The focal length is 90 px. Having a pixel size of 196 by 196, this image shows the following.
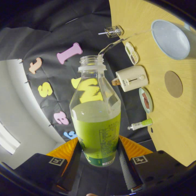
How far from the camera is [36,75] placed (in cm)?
88.2

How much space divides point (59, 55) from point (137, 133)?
50.76 inches

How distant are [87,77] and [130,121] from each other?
34.74 inches

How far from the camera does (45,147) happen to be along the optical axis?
1.060 meters

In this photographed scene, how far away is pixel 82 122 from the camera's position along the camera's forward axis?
0.272 feet

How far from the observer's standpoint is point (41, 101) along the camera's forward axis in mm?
1004

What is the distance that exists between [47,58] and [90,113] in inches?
40.94

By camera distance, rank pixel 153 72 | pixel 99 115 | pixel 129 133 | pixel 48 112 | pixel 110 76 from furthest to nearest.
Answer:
pixel 48 112 → pixel 129 133 → pixel 110 76 → pixel 153 72 → pixel 99 115

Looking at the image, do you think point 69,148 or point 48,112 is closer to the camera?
point 69,148

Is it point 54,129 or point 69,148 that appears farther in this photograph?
point 54,129

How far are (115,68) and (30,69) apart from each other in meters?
1.084

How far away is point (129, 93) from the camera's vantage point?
0.742m

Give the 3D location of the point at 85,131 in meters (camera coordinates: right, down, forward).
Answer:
(-0.013, 0.039, 0.084)

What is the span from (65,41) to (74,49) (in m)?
0.184

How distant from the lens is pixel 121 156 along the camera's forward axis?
0.077 m

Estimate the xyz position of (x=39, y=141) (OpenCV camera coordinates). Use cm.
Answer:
(-98.0, 80.6, 101.8)

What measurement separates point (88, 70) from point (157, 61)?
1.126 feet

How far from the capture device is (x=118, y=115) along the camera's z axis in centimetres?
9.1

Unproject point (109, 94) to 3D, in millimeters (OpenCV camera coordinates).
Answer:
(12, -4, 90)

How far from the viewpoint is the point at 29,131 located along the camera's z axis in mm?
944

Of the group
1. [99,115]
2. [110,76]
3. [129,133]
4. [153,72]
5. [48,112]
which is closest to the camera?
[99,115]

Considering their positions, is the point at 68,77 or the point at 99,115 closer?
the point at 99,115

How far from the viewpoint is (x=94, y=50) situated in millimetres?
660
